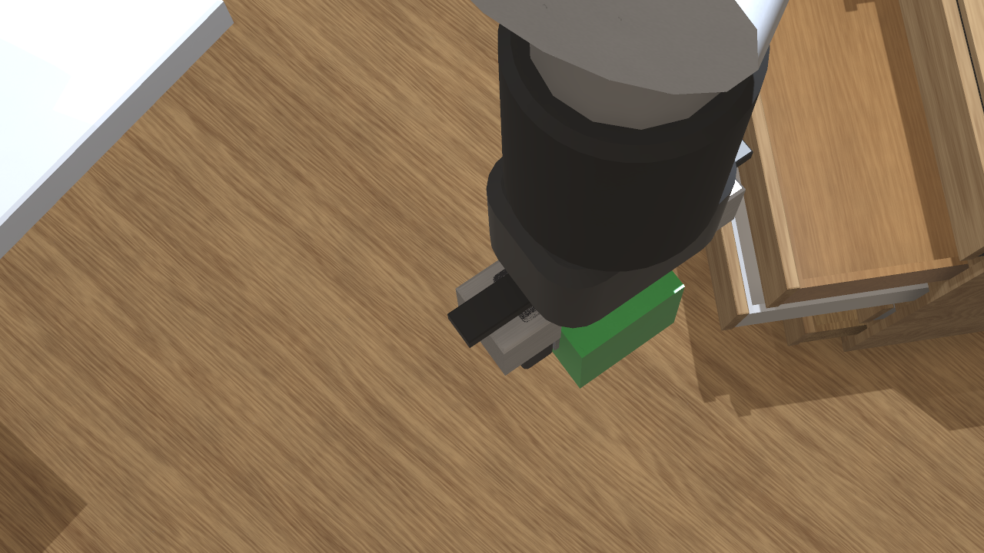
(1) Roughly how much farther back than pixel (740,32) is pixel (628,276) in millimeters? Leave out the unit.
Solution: 165
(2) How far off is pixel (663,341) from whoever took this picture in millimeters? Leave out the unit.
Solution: 1541
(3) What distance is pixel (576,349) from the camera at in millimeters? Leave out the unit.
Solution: 443
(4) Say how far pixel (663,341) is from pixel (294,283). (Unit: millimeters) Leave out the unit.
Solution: 458
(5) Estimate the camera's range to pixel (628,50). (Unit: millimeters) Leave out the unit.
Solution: 237
